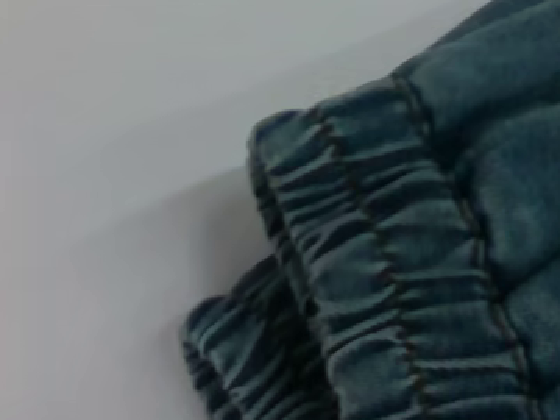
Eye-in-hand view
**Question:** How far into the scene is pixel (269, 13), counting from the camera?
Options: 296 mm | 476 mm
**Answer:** 296 mm

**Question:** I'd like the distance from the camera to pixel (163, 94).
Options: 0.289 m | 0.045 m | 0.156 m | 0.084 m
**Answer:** 0.289 m

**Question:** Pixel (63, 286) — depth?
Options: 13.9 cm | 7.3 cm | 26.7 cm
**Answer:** 26.7 cm

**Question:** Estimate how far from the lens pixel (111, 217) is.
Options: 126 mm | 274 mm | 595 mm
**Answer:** 274 mm

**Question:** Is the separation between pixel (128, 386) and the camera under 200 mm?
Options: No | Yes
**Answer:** No

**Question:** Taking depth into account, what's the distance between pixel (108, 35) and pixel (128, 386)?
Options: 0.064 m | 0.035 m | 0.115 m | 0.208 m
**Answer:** 0.115 m

